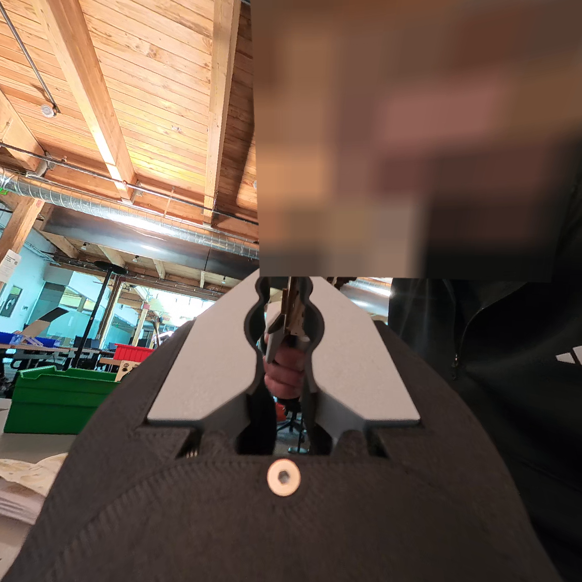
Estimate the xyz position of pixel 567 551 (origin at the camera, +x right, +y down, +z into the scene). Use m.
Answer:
(0.168, 0.160, 0.160)

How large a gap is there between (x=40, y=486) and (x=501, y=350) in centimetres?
47.7

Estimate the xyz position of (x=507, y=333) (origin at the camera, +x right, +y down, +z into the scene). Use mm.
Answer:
(200, 40, 247)

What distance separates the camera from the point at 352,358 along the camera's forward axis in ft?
0.26

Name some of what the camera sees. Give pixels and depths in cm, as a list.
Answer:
- wooden ceiling [135, 84]: 271.3 cm

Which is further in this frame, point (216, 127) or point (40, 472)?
point (216, 127)

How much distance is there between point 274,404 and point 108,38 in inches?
139.01

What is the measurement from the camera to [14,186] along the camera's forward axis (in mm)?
3439

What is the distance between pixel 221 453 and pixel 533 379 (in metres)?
0.27

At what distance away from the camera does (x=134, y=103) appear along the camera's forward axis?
9.572ft

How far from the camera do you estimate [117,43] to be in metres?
2.38

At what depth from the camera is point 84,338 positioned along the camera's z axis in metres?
3.28

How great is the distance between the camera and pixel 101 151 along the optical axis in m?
3.15

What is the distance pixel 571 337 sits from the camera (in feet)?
0.67

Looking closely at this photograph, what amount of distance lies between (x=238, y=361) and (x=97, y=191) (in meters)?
5.28

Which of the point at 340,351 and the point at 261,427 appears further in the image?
the point at 261,427

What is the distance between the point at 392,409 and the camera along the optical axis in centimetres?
6.5

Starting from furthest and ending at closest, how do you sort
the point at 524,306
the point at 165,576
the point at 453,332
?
the point at 453,332, the point at 524,306, the point at 165,576
